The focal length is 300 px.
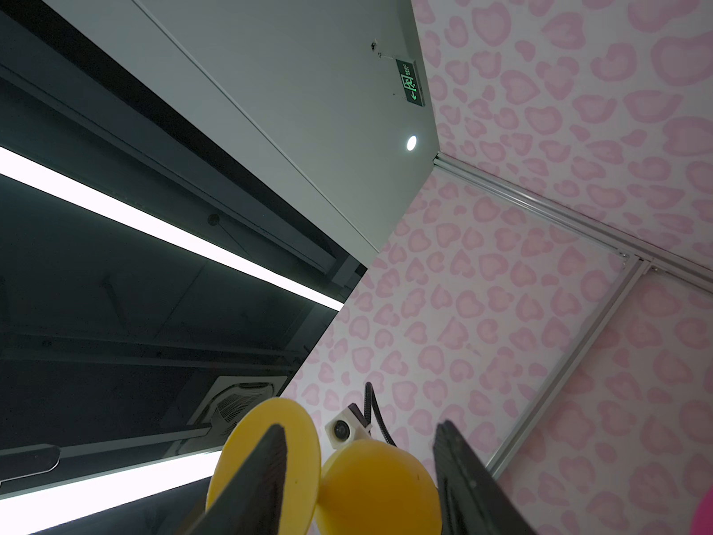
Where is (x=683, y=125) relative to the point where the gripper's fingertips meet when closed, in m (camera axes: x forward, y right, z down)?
(0.330, 0.464, -0.240)

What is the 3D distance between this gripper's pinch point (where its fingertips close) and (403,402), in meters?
0.77

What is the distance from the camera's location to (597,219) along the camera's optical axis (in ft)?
2.28

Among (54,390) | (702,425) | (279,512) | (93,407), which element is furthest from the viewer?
(93,407)

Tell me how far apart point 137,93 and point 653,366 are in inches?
90.56

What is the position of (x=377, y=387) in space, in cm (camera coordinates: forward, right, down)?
(83.9, 5.9, 31.6)

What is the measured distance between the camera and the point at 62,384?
79.55 inches

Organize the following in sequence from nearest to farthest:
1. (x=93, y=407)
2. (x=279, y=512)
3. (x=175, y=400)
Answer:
(x=279, y=512)
(x=93, y=407)
(x=175, y=400)

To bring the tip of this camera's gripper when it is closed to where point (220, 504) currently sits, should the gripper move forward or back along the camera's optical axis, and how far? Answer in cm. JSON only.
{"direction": "back", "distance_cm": 3.0}

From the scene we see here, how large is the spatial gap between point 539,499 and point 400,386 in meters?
0.36

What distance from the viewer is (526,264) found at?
0.77 metres

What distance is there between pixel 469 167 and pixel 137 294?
2581 mm

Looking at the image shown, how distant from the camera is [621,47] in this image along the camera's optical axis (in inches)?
15.88

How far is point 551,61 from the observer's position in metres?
0.48

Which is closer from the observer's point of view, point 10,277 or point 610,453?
point 610,453

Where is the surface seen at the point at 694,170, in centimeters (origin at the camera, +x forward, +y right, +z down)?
(46.2, 52.2, -14.0)

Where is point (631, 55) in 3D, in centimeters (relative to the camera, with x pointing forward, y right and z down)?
(40.2, 36.8, -26.6)

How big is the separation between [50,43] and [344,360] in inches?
71.83

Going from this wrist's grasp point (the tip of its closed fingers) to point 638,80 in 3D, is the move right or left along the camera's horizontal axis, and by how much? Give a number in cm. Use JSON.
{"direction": "right", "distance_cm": 39.6}

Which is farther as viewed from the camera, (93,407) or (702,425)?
(93,407)

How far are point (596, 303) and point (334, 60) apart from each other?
5.631 feet

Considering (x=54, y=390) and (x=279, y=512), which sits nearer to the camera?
(x=279, y=512)

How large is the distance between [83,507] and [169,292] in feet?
7.55

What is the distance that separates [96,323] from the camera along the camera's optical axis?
88.34 inches

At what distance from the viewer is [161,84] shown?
49.64 inches

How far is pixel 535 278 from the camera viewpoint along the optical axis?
74.8 centimetres

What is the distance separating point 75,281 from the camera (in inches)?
79.87
